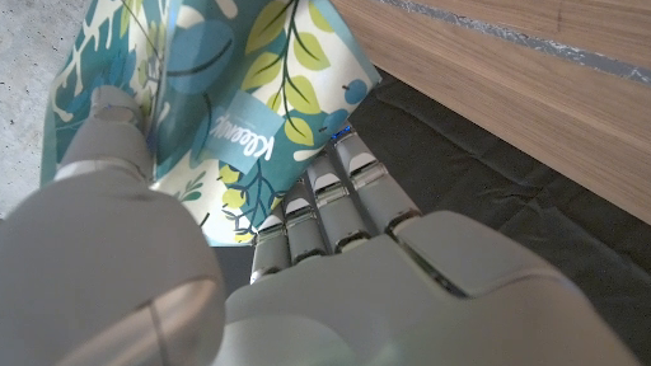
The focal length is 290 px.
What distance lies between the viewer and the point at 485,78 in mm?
431

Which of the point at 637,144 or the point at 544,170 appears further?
the point at 544,170

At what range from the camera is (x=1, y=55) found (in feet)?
1.955

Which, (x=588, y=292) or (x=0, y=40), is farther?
(x=0, y=40)

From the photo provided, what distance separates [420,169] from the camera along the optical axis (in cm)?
61.3

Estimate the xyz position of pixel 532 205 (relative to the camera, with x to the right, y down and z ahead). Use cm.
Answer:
(33.3, 3.4, 49.3)

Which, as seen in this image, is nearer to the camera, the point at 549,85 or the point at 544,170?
the point at 549,85

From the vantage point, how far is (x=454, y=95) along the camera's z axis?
550 millimetres

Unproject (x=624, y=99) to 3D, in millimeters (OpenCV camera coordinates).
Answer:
(272, -70, 286)

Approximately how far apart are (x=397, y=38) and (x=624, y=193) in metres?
0.390

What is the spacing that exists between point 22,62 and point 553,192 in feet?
3.668

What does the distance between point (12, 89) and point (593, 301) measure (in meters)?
1.201

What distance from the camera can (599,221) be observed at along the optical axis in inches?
17.54

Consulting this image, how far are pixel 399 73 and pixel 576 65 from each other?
0.405 metres

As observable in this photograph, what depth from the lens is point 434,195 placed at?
57.9 cm

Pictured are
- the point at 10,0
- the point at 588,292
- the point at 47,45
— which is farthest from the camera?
the point at 47,45

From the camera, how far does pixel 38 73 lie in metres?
0.645

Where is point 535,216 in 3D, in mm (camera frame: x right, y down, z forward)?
(334, 50, 485)

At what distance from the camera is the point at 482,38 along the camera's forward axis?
367 mm

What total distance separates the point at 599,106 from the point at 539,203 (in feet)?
0.696

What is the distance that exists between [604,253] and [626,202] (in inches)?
2.75

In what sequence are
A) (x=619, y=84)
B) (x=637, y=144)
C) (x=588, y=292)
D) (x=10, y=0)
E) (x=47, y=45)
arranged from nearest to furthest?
1. (x=619, y=84)
2. (x=637, y=144)
3. (x=588, y=292)
4. (x=10, y=0)
5. (x=47, y=45)

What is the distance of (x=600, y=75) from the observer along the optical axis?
0.285 m
